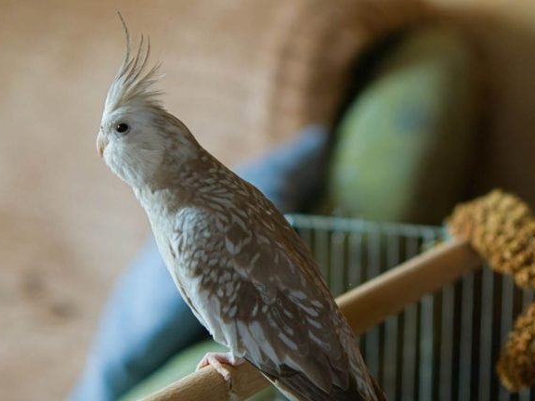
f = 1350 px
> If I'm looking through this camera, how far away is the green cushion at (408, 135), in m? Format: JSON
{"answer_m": 2.10}
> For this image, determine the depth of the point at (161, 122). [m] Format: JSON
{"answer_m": 1.30}
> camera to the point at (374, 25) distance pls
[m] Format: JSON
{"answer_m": 2.25}
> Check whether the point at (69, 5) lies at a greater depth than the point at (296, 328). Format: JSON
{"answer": true}
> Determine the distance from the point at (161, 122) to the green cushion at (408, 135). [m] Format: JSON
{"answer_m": 0.87}
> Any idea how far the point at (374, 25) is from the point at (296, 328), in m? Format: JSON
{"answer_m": 1.06}
